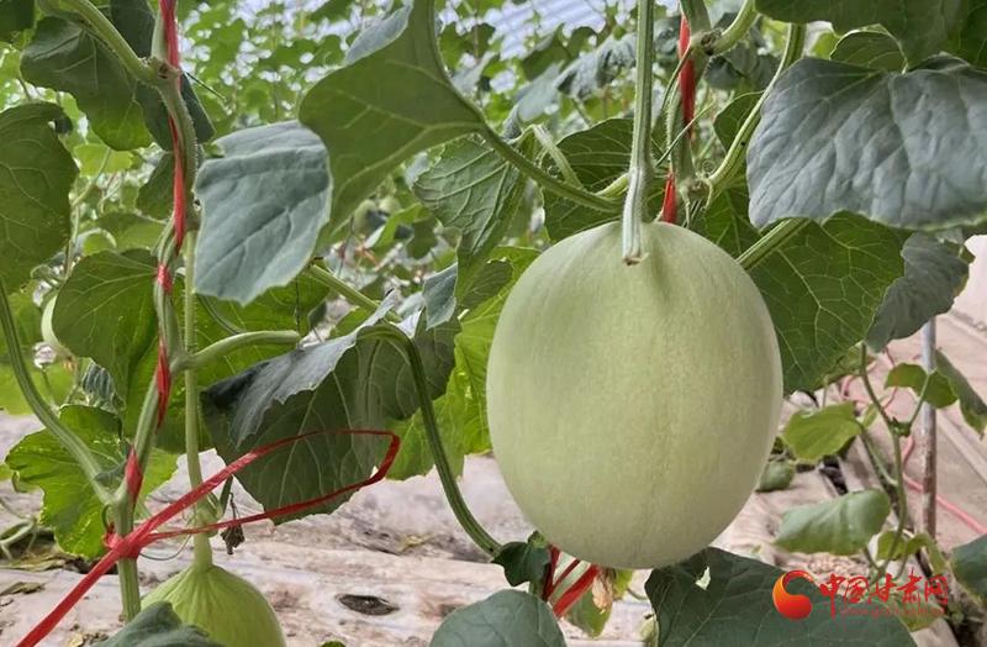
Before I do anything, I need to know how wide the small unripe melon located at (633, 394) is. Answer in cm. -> 15.3 cm.
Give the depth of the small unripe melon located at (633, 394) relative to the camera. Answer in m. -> 0.655 m.
